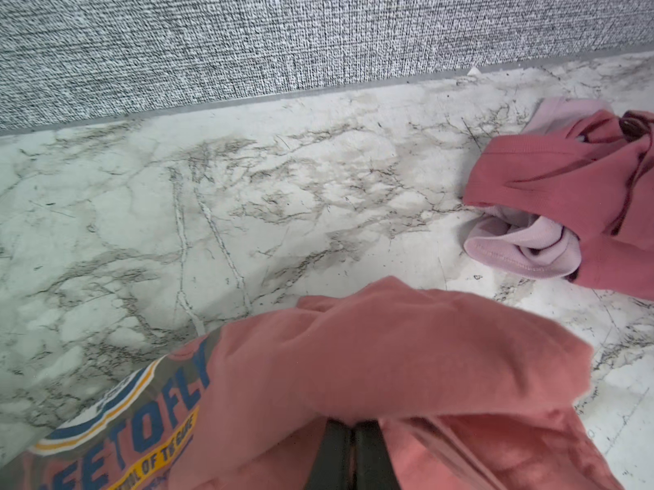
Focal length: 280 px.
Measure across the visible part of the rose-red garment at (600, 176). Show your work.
Physical size ≈ 18.7 cm
Edge pixels: (596, 288), (603, 111)
Size in pixels = √((603 - 596)² + (288 - 111)²) = 177 px
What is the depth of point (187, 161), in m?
0.337
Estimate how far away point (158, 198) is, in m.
0.317
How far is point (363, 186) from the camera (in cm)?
33.0
